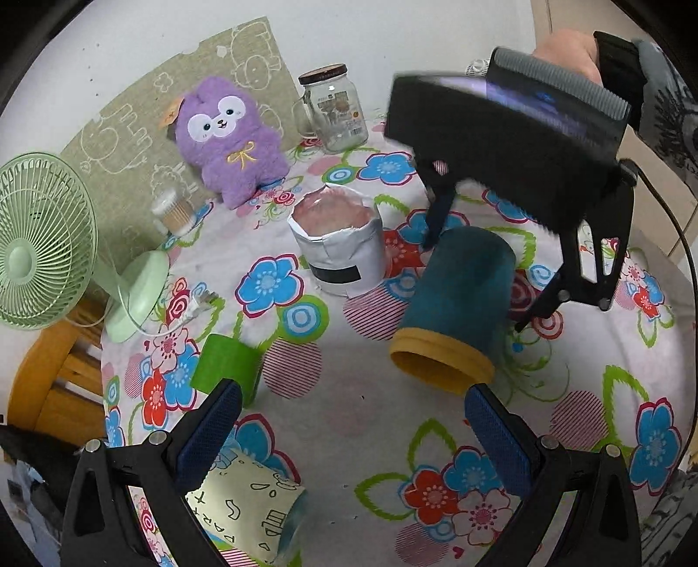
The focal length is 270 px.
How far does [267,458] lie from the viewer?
6.91 inches

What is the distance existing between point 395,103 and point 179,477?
14.9 centimetres

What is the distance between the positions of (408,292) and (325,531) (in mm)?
198

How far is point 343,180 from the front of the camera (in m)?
0.33

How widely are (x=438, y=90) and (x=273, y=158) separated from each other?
1.159 feet

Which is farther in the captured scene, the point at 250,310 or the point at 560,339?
the point at 250,310

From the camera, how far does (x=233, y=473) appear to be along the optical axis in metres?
0.12

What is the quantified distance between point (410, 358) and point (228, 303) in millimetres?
200

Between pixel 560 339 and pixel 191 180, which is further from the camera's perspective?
pixel 191 180

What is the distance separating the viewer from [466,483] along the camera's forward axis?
0.14 m

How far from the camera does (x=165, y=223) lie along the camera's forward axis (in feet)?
1.18

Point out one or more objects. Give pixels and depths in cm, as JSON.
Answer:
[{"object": "purple plush", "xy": [231, 140], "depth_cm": 30.1}, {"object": "grey paper bag", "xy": [338, 249], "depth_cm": 18.0}, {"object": "patterned cup", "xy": [249, 510], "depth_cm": 10.4}, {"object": "flowered tablecloth", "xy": [358, 406], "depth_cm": 18.3}, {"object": "green cup", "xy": [227, 367], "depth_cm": 17.8}, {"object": "cotton swab pot", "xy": [172, 212], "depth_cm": 35.0}]

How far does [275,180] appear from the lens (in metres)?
0.38

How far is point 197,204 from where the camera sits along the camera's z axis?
1.349 feet

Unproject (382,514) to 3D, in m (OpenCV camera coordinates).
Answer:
(0.020, 0.139, 0.138)

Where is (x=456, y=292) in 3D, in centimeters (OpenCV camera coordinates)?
(6.1, -0.7, 14.9)

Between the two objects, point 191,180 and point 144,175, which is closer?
point 144,175

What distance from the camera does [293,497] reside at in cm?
12.0
